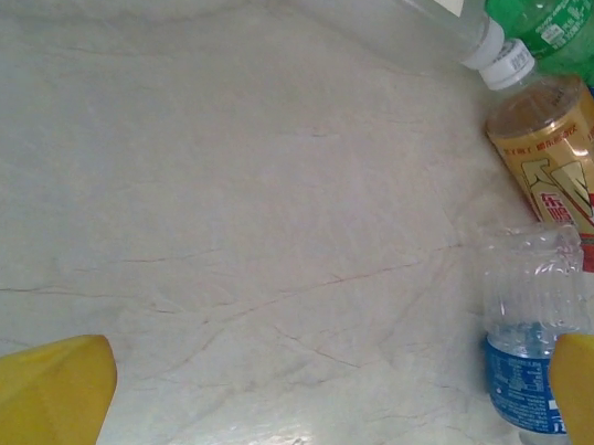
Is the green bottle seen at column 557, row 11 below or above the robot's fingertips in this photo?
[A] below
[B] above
B
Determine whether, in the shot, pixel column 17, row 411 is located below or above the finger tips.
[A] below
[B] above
A
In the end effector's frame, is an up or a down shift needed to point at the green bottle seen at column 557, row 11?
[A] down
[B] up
B
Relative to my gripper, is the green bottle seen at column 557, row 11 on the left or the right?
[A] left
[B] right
B
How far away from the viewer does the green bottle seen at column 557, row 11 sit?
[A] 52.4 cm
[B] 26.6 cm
B
